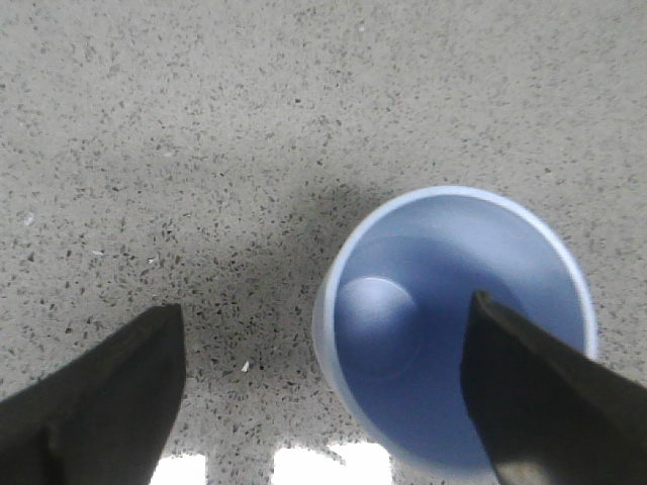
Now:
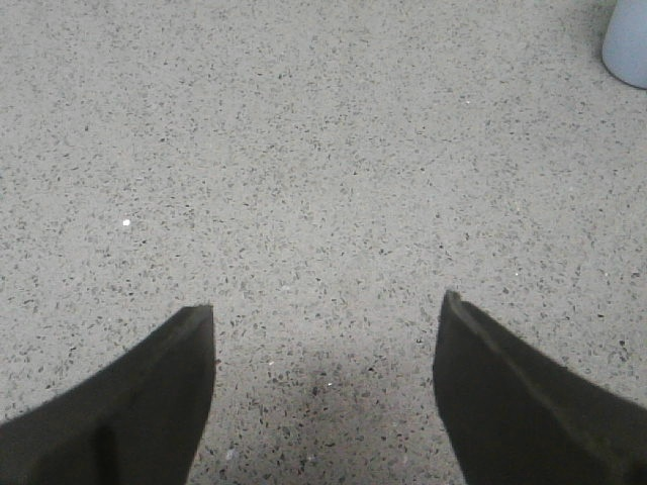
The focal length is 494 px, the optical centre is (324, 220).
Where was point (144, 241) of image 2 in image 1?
out of view
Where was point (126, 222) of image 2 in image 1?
out of view
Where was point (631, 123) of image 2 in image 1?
out of view
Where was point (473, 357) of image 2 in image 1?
on the gripper
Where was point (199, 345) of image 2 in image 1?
on the gripper
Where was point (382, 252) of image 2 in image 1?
out of view
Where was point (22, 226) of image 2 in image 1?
out of view
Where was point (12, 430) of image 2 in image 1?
on the gripper
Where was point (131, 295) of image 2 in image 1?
out of view
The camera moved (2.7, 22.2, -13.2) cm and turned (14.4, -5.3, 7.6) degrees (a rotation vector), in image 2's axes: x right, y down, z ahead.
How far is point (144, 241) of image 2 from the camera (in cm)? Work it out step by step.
In image 1: out of view, so can't triangulate
Estimated depth ~ 27.5 cm
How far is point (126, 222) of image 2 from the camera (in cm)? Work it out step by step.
In image 1: out of view, so can't triangulate
Estimated depth ~ 28.1 cm
